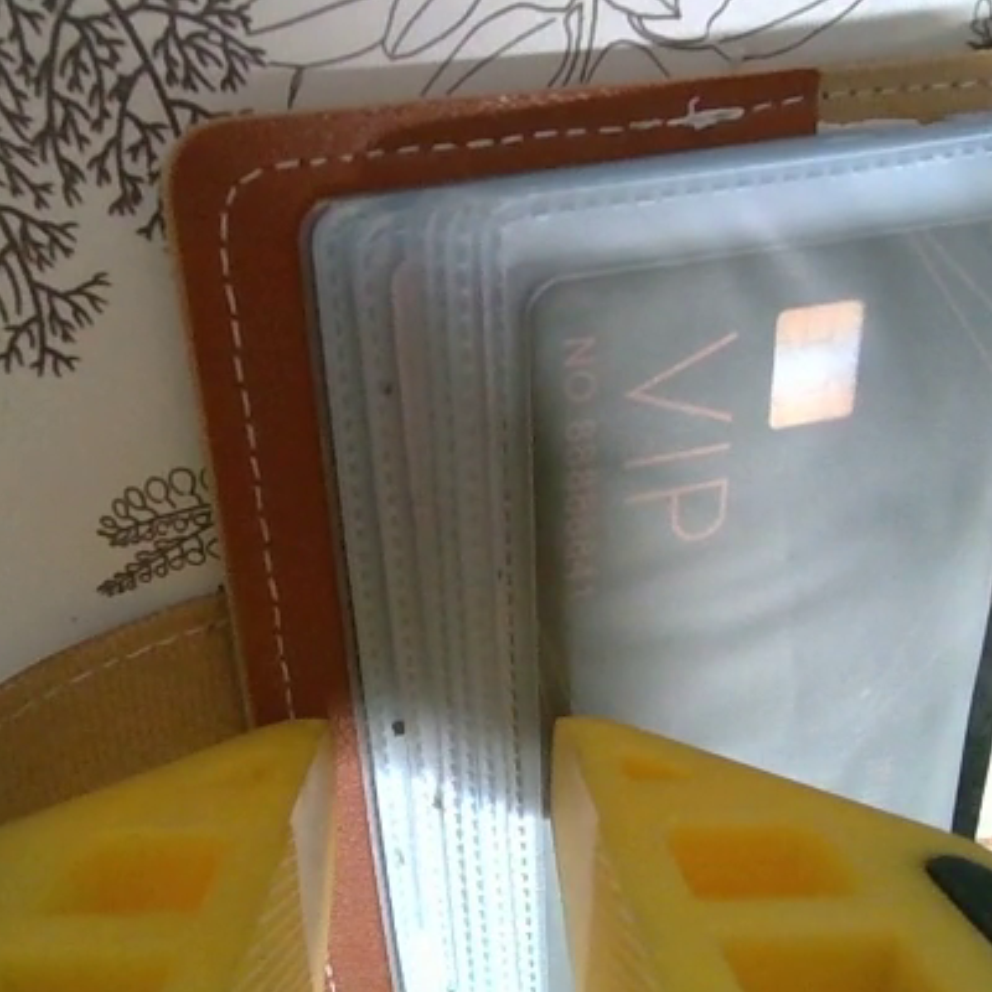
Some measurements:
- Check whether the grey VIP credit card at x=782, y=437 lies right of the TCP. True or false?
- True.
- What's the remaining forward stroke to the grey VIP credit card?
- 0.008 m.
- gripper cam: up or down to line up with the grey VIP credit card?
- Up.
